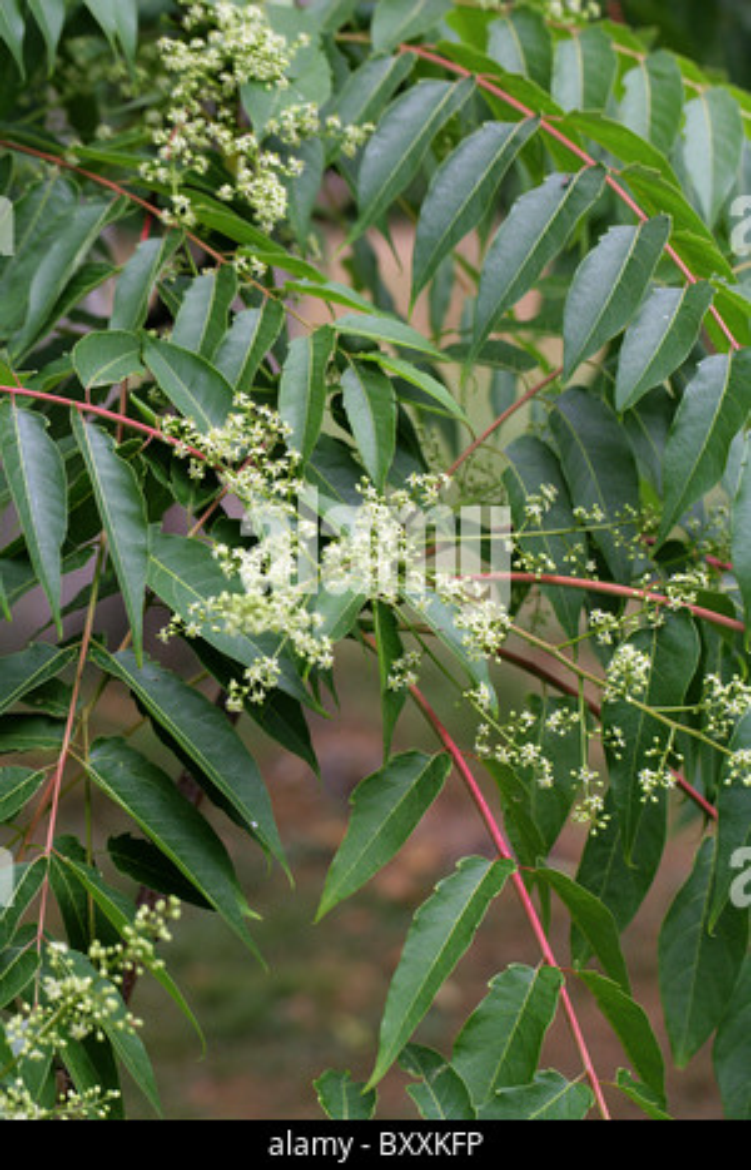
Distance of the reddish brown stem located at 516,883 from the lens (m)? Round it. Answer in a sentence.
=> In this image, the depth of the reddish brown stem located at 516,883 is roughly 0.81 m.
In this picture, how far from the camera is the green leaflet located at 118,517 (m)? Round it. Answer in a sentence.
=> In camera coordinates, the green leaflet located at 118,517 has a depth of 0.77 m.
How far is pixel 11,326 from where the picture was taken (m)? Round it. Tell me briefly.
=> From the lens, pixel 11,326 is about 0.91 m away.
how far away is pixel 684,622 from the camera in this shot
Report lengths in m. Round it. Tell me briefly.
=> In camera coordinates, pixel 684,622 has a depth of 0.84 m.
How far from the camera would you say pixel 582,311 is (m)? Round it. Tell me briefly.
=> The range from the camera to pixel 582,311 is 0.85 m.
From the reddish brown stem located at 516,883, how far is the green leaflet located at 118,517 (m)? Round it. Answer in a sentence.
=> As the crow flies, the reddish brown stem located at 516,883 to the green leaflet located at 118,517 is 0.22 m.
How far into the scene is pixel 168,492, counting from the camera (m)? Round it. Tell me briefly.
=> The distance between the lens and pixel 168,492 is 0.85 m.
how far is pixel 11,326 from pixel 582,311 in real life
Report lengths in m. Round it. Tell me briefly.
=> Going straight from pixel 582,311 to pixel 11,326 covers 0.26 m.
